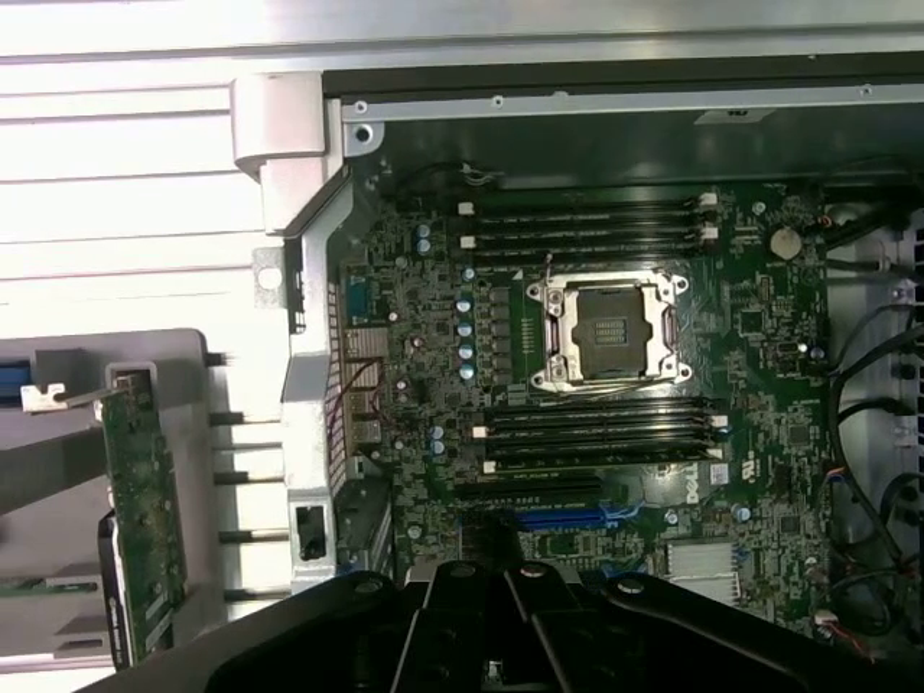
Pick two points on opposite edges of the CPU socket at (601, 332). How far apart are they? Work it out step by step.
Real size ≈ 8.4 cm
Edges: (545, 335), (678, 329)
Size in pixels = √((678 − 545)² + (335 − 329)²) = 133 px
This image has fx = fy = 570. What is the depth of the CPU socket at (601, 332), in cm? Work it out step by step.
Depth = focal length × real size ÷ size in pixels = 570 × 8.4 ÷ 133 = 36.0 cm
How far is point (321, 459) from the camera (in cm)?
20.7
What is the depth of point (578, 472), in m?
0.361
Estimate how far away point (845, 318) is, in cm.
36.6
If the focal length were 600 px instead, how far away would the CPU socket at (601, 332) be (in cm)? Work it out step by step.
Depth = focal length × real size ÷ size in pixels = 600 × 8.4 ÷ 133 = 37.9 cm
